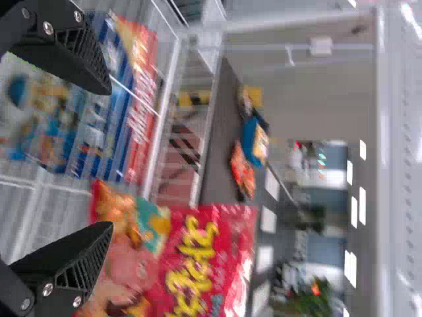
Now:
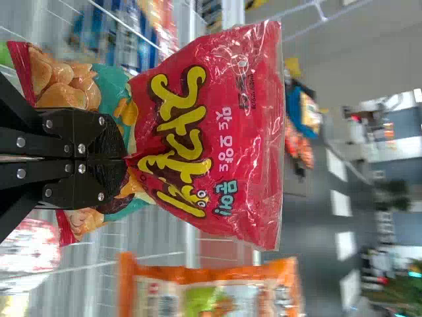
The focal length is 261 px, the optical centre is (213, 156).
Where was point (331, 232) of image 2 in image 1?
[255, 245]
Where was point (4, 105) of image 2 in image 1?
moved
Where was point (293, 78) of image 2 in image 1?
[254, 108]
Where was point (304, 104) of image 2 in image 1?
[258, 135]
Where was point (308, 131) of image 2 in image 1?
[256, 161]
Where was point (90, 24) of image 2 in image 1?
hidden
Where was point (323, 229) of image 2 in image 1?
hidden
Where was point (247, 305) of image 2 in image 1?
out of view
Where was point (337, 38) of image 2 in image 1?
[299, 83]
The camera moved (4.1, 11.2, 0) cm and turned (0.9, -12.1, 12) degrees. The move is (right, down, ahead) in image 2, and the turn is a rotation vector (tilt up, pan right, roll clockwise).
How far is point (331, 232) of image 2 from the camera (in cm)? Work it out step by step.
In image 1: (255, 245)
Lens distortion: small
With the camera's turn undone = (255, 245) rotated by (-0.9, 12.1, -12) degrees = (334, 238)
Parallax in y = 238 − 232 = 6 px, too small to triangulate
Depth ≈ 488.4 cm
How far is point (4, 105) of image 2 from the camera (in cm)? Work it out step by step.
In image 1: it moved, so can't triangulate
Depth ≈ 10.0 cm
